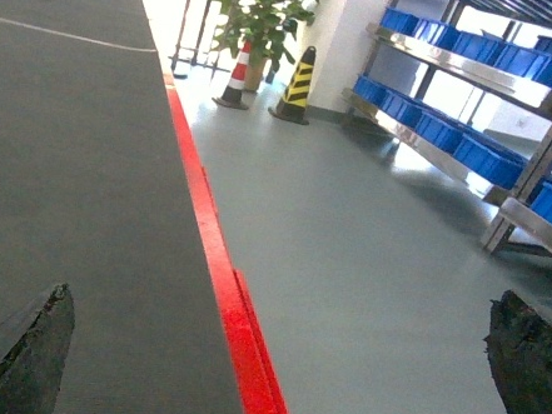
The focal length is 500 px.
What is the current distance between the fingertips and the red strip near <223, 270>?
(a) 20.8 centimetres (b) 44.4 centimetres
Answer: b
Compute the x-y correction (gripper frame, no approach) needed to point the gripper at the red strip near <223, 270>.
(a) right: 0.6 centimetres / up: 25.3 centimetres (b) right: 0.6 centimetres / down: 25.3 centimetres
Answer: b
